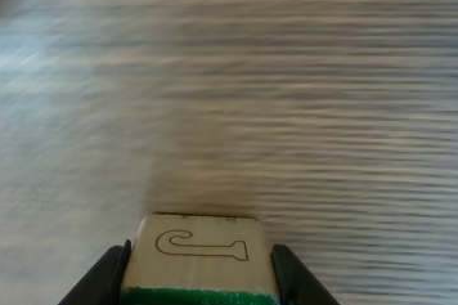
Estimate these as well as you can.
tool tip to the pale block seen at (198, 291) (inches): 0.8
